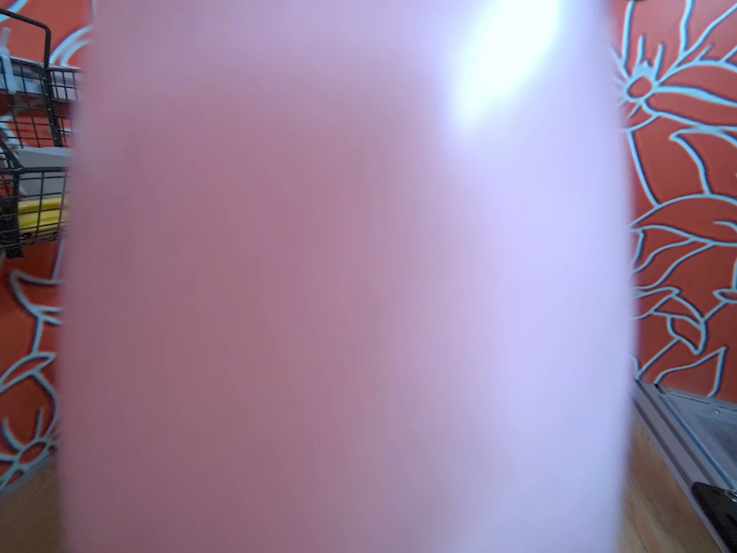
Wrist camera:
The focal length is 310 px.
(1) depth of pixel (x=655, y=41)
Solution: about 45.6 cm
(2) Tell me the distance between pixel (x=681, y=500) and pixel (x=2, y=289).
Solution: about 79.3 cm
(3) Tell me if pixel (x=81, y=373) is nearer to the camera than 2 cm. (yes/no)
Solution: no
